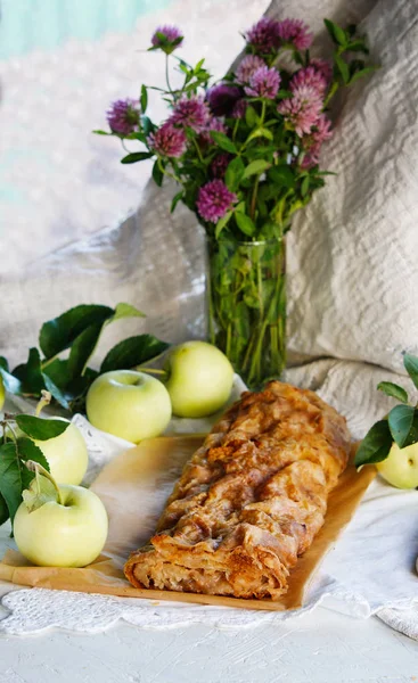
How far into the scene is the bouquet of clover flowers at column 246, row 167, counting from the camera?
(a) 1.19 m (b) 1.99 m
a
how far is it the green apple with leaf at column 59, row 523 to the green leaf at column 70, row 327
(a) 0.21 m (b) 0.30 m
b
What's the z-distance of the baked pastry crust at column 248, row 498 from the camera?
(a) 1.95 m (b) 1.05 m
b
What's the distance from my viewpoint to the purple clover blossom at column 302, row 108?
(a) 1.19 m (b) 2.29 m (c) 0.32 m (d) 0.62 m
a
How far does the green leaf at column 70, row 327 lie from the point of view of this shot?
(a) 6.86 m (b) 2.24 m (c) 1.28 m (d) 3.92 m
c
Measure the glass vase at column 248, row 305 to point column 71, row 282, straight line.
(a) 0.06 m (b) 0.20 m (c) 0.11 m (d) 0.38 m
b
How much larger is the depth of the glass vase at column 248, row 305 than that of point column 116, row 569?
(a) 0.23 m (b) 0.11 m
a
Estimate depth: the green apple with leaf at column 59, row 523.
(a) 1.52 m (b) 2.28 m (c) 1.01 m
c
